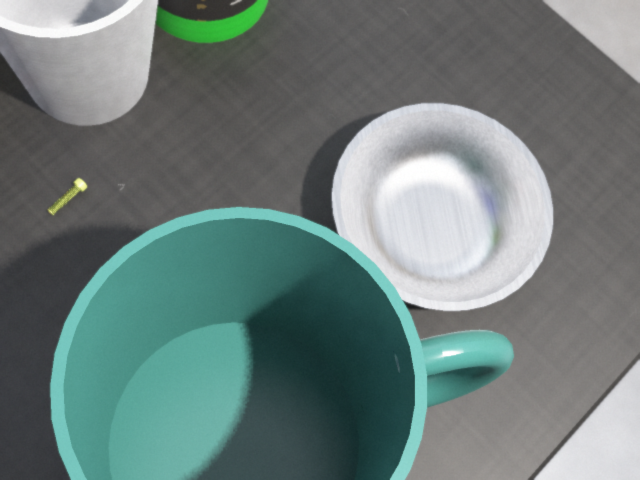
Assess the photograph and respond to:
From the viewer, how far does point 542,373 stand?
34.2cm

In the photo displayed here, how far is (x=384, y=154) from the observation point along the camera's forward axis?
0.35 metres

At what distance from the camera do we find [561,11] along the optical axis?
1493 mm

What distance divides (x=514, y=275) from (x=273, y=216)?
12.1 cm

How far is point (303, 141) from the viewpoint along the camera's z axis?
365 mm

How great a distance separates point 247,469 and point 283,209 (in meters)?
0.10

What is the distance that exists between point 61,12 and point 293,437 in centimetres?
18.3

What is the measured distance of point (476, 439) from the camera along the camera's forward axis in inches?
13.04

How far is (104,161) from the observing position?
35.4 cm

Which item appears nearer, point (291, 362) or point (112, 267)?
point (112, 267)

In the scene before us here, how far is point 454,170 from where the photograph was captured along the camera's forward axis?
36.1 centimetres

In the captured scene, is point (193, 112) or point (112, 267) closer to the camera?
point (112, 267)

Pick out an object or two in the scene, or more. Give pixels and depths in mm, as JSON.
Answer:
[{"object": "mug", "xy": [251, 358], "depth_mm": 329}]

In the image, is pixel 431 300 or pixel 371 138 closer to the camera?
pixel 431 300

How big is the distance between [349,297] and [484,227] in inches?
4.26

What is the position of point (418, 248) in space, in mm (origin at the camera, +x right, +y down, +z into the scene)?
(36, 3, 350)

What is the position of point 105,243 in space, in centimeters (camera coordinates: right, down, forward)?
(-7.8, 0.1, 34.3)

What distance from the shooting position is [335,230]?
1.160 ft
